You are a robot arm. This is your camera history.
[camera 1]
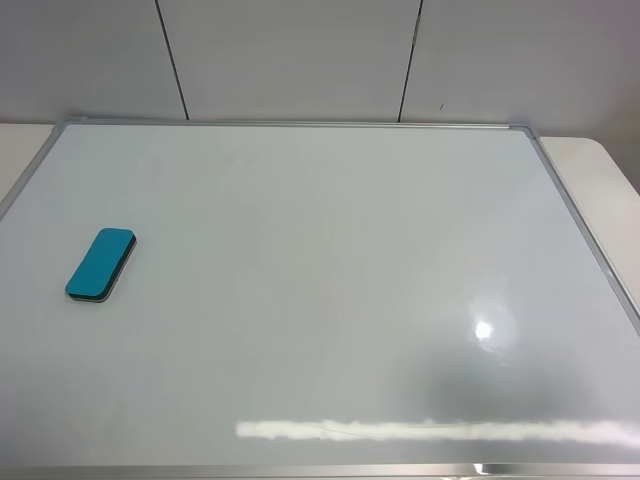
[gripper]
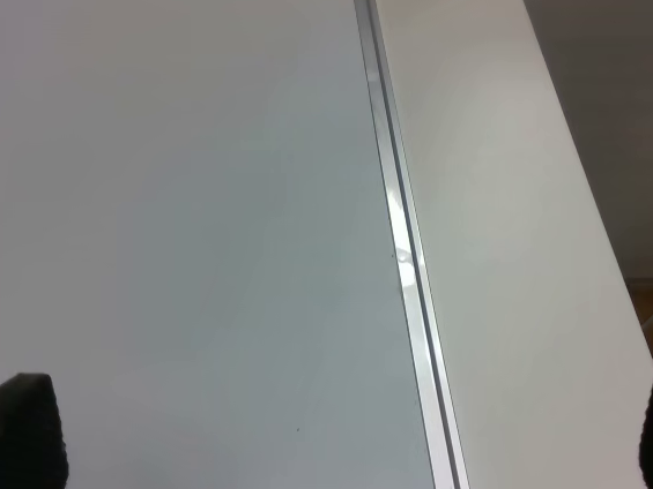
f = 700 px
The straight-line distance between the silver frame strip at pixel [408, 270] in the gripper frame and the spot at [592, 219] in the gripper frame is fifteen centimetres.
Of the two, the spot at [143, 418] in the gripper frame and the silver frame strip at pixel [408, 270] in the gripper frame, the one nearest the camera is the spot at [143, 418] in the gripper frame.
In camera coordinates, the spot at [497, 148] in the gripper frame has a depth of fifty-six centimetres.
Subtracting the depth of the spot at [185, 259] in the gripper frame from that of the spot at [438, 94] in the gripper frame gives thirteen centimetres.
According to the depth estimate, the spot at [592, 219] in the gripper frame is fifty-two centimetres from the camera.
